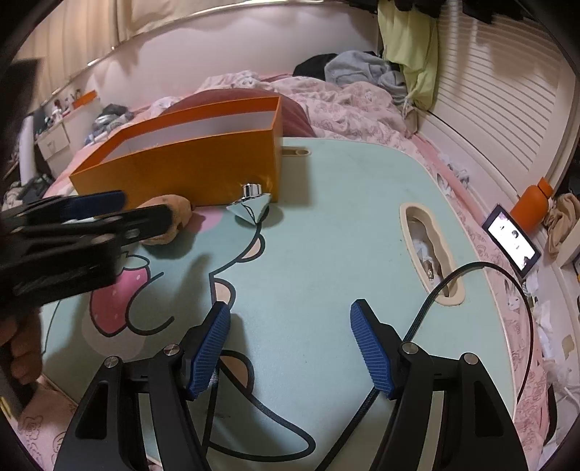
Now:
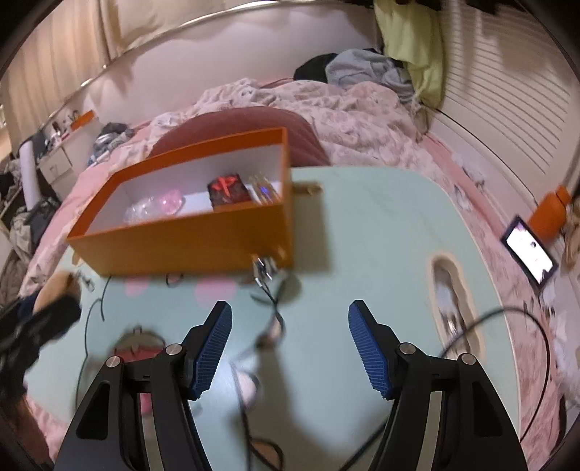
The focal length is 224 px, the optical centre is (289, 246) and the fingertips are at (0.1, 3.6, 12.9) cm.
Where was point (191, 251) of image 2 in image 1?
[188, 177]
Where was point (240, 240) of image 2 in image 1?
[232, 168]
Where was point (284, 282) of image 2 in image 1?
[267, 208]
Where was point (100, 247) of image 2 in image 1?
[103, 180]
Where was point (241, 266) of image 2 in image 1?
[230, 196]
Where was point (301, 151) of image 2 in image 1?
[293, 124]
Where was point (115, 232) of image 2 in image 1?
[123, 158]
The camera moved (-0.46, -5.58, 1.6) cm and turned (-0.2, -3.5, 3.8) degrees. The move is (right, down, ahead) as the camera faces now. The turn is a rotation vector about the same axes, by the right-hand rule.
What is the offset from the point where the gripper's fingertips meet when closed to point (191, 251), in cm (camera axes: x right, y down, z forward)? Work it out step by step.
Same point in image 1: (188, 177)
Lens distortion: too large to triangulate
Estimated depth: about 15.6 cm
Right of the camera: about -7.4 cm
Down from the camera: about 0.4 cm
From the fingertips = (right, down, depth) - fingertips = (-7.4, 0.4, 15.6) - (0.1, 3.6, 12.9) = (-7.5, -3.2, 2.7) cm
Would closing now pinch that exact spot? no
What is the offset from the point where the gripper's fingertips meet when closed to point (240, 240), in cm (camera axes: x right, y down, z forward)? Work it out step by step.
Same point in image 1: (232, 168)
Lens distortion: too large to triangulate
Estimated depth: about 14.9 cm
Right of the camera = (x - centre x) * depth / focal length = (240 - 289) * 14.9 / 224 = -3.3 cm
Down from the camera = (y - centre y) * depth / focal length = (240 - 246) * 14.9 / 224 = -0.4 cm
From the fingertips = (right, down, depth) - fingertips = (-3.3, -0.4, 14.9) - (0.1, 3.6, 12.9) = (-3.4, -4.0, 2.0) cm
Would closing now pinch that exact spot? no
